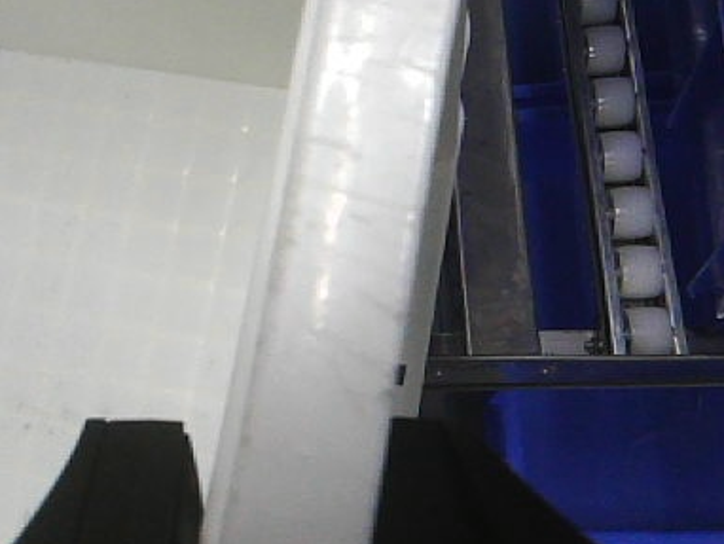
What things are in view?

White bin, black gripper fingers, roller track, metal rails, blue bins

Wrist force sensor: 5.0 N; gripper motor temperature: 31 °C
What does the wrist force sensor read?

The wrist force sensor reads 5.0 N.

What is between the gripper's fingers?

The rim of a white bin

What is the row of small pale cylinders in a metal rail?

It is a roller track with white plastic rollers.

So how far is the spot at pixel (307, 491) from the roller track @ (607, 133)? Tell me briefly.

About 50.3 centimeters apart.

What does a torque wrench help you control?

It helps you control how tightly a bolt or nut is turned.

